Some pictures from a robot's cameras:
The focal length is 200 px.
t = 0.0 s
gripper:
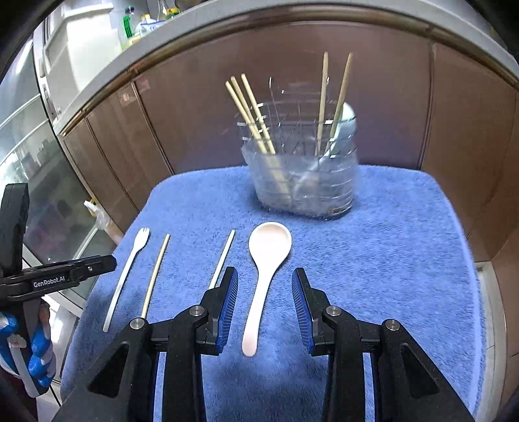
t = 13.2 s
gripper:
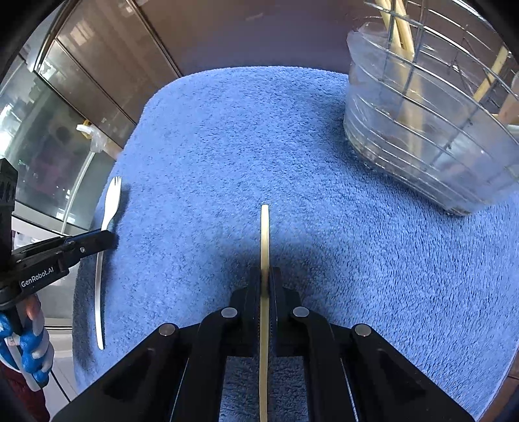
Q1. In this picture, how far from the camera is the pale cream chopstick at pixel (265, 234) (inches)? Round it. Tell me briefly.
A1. Depth: 5 in.

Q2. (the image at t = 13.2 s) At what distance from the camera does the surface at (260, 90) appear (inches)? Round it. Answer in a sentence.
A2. The surface at (260, 90) sits about 7 in away.

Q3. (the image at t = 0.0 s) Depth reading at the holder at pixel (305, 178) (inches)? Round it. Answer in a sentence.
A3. I'd estimate 9 in.

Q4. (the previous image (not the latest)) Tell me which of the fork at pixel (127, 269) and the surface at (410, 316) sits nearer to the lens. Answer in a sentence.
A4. The surface at (410, 316) is closest.

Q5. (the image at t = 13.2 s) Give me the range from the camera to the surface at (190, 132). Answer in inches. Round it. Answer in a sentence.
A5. The camera is 7 in from the surface at (190, 132).

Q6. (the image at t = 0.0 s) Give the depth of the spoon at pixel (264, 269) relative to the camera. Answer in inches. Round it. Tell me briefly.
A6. Looks like 8 in.

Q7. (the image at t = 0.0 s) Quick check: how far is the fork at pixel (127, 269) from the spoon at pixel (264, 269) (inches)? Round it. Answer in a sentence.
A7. I get 9 in.

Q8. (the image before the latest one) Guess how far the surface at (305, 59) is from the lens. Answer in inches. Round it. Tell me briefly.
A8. Around 9 in.

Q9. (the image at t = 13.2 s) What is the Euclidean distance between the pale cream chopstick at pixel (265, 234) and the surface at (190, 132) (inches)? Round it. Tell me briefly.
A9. About 5 in.

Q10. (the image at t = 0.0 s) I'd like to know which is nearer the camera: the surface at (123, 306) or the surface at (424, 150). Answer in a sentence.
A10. It's the surface at (123, 306).

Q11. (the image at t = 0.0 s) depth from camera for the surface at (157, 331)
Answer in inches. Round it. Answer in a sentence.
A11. I'd say 3 in.

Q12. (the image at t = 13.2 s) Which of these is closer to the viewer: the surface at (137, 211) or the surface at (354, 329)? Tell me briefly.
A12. Going with the surface at (354, 329).

